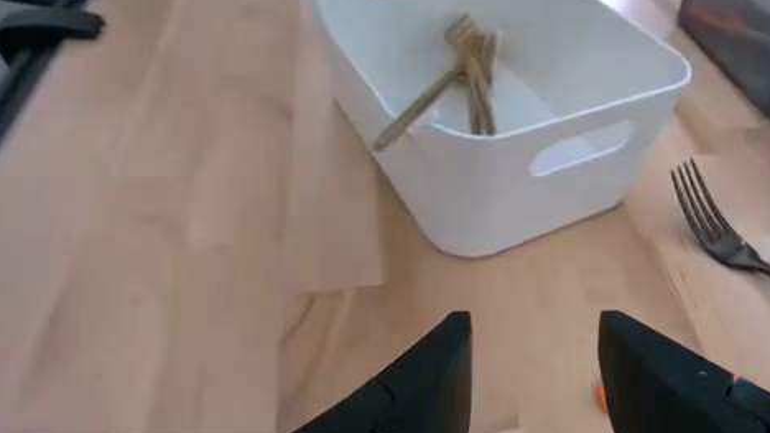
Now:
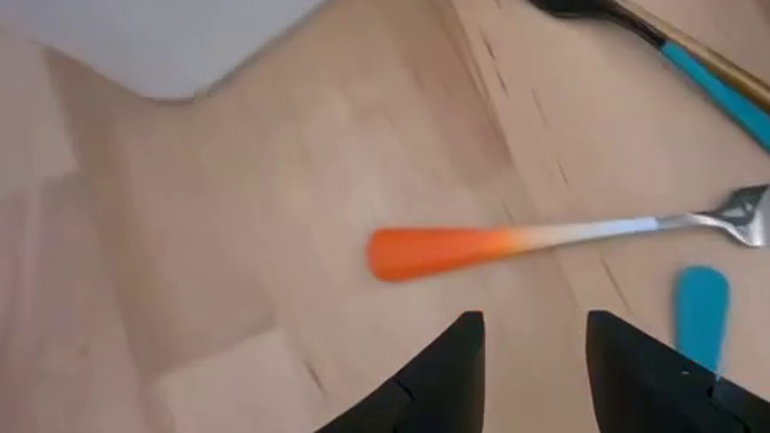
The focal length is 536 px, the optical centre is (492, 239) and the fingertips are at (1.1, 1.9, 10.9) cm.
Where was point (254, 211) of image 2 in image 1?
[509, 341]
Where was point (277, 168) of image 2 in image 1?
[529, 317]
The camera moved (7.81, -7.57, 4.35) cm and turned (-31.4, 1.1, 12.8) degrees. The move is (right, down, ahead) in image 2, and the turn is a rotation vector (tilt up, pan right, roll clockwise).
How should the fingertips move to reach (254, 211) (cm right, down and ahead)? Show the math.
In image 1: (509, 341)
Lens distortion: small
With the camera's turn undone = (509, 341) rotated by (31.4, -1.1, -12.8) degrees = (488, 34)
Disparity in x = 488 - 254 = 234 px
Pixels from centre = 488 - 492 = -4 px
Depth = (focal length * move right - pixels from centre * move ahead) / disparity = (536 * 7.81 - (-4) * 4.35) / 234 = (4186.16 - (-17.4)) / 234 = 4203.56 / 234 = 18.0 cm
Right of the camera = (x - centre x) * depth / focal length = (254 - 492) * 18.0 / 536 = -8.0 cm
Down from the camera = (y - centre y) * depth / focal length = (211 - 239) * 18.0 / 536 = -0.9 cm
From the fingertips = (right, down, depth) - fingertips = (-8.0, -0.9, 18.0) - (1.1, 1.9, 10.9) = (-9.1, -2.8, 7.1) cm
Would the fingertips close on that exact spot? no
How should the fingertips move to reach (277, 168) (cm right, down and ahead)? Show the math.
In image 1: (529, 317)
Lens distortion: small
With the camera's turn undone = (529, 317) rotated by (31.4, -1.1, -12.8) degrees = (503, 3)
Disparity in x = 503 - 277 = 226 px
Pixels from centre = 503 - 492 = 11 px
Depth = (focal length * move right - pixels from centre * move ahead) / disparity = (536 * 7.81 - 11 * 4.35) / 226 = (4186.16 - 47.85) / 226 = 4138.31 / 226 = 18.3 cm
Right of the camera = (x - centre x) * depth / focal length = (277 - 492) * 18.3 / 536 = -7.3 cm
Down from the camera = (y - centre y) * depth / focal length = (168 - 239) * 18.3 / 536 = -2.4 cm
From the fingertips = (right, down, depth) - fingertips = (-7.3, -2.4, 18.3) - (1.1, 1.9, 10.9) = (-8.4, -4.3, 7.4) cm
Would the fingertips close on that exact spot? no
